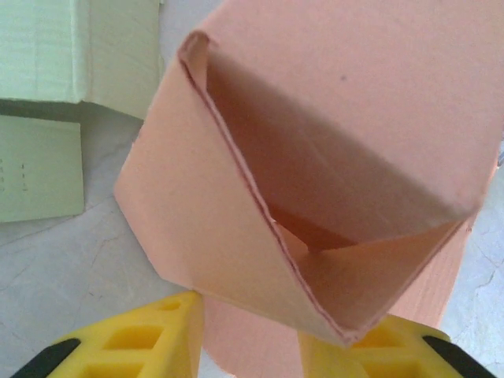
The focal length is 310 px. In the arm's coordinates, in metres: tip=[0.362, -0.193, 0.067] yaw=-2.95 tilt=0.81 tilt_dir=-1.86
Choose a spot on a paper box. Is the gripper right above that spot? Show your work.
Paper box: at (72, 51)
Where the gripper would land: (202, 294)
Error right in the image ≈ -0.057 m
Error up in the image ≈ 0.081 m
Image right, in the arm's axes = (cos(yaw), sin(yaw)) = (cos(-2.95), sin(-2.95)) = (-0.982, -0.190)
Image up, in the arm's axes = (-sin(yaw), cos(yaw)) = (0.190, -0.982)
Move = error right * image right + error up * image up = -0.057 * (-0.982, -0.190) + 0.081 * (0.190, -0.982) = (0.071, -0.069) m
New position = tip + move = (0.362, -0.193) + (0.071, -0.069) = (0.433, -0.262) m
Length of the move = sqrt(0.071^2 + (-0.069)^2) = 0.099 m
Lined up (within 0.02 m)? 0.099 >= 0.02, so no
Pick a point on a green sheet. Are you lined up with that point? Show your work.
Green sheet: at (41, 155)
Where the gripper would land: (202, 294)
Error right in the image ≈ -0.064 m
Error up in the image ≈ 0.051 m
Image right, in the arm's axes = (cos(yaw), sin(yaw)) = (cos(-2.95), sin(-2.95)) = (-0.982, -0.190)
Image up, in the arm's axes = (-sin(yaw), cos(yaw)) = (0.190, -0.982)
Move = error right * image right + error up * image up = -0.064 * (-0.982, -0.190) + 0.051 * (0.190, -0.982) = (0.073, -0.038) m
New position = tip + move = (0.362, -0.193) + (0.073, -0.038) = (0.435, -0.231) m
Length of the move = sqrt(0.073^2 + (-0.038)^2) = 0.082 m
Lined up (within 0.02 m)? 0.082 >= 0.02, so no
